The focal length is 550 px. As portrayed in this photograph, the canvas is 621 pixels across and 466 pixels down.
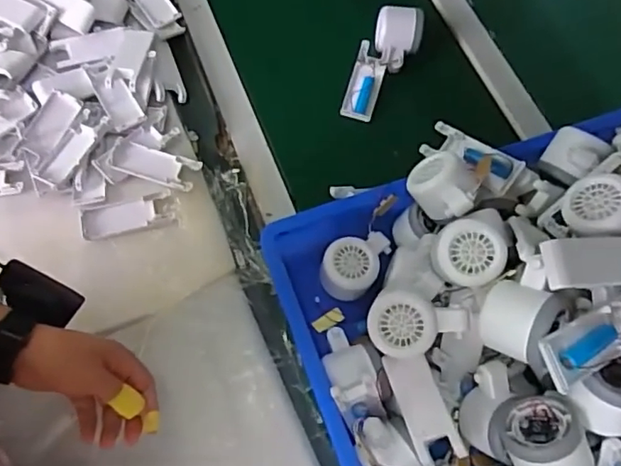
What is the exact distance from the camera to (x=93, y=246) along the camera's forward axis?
598 mm

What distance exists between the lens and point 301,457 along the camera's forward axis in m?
0.543

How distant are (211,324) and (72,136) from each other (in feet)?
0.936

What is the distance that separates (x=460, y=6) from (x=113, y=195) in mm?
531

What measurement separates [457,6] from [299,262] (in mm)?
442

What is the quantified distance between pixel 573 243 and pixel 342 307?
0.777 ft

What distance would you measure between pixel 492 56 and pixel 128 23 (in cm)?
49.8

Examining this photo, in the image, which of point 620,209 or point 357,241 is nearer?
point 620,209

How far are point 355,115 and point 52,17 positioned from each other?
40.0 cm

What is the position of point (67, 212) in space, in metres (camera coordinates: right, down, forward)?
(-0.278, -0.024, 0.612)

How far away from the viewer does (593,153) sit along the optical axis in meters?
0.546

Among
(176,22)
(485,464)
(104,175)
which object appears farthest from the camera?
(176,22)

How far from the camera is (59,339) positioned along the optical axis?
17.30 inches

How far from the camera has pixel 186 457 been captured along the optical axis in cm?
53.7

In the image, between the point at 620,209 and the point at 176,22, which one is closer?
the point at 620,209

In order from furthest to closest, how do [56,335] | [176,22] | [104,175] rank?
[176,22]
[104,175]
[56,335]

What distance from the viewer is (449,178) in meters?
0.521

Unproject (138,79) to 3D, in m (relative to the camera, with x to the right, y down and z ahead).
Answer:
(-0.209, -0.186, 0.655)

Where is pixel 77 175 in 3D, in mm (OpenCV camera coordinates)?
(-273, -67, 628)

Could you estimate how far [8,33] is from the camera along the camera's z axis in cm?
67.1

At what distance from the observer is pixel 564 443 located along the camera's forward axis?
0.420m

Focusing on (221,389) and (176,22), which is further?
(176,22)

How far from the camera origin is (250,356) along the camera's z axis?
0.572 meters
